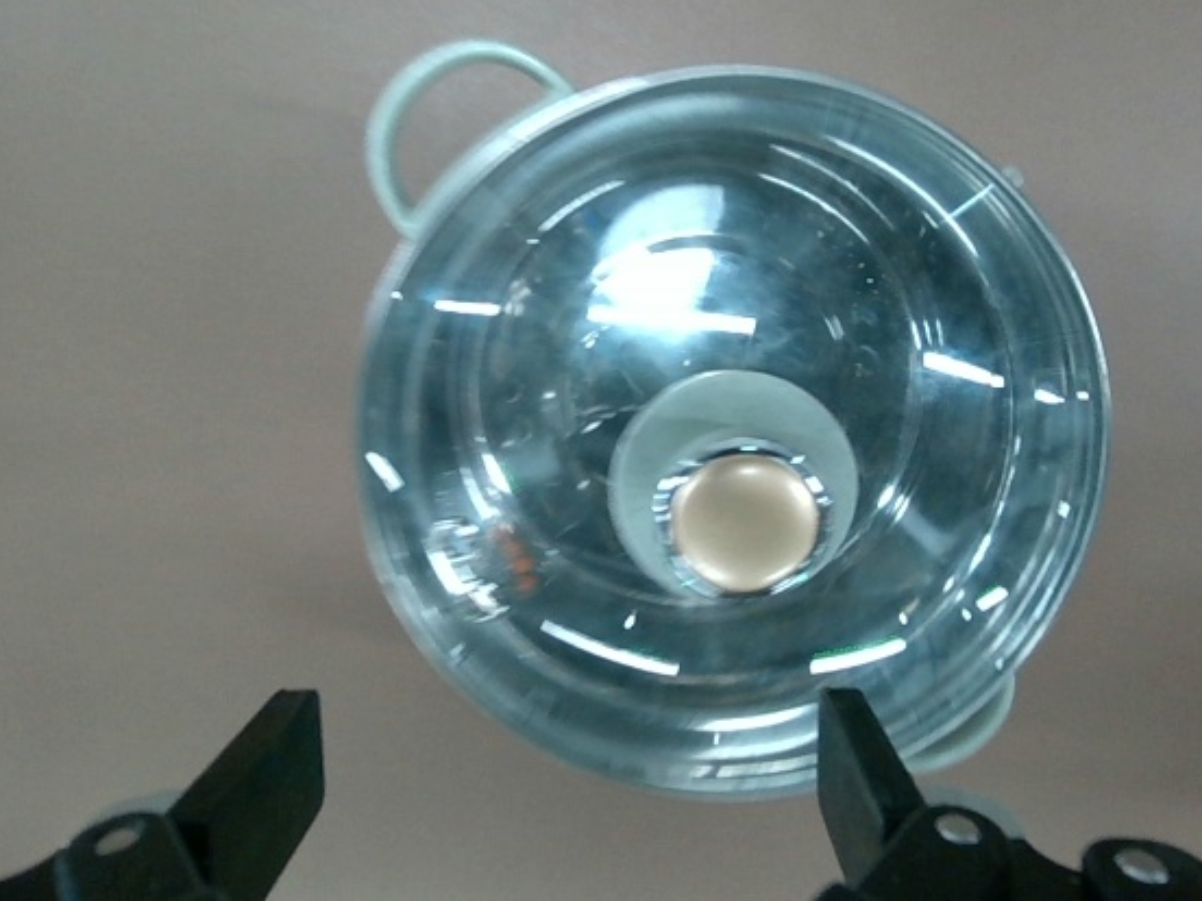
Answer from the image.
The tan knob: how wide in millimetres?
~37 mm
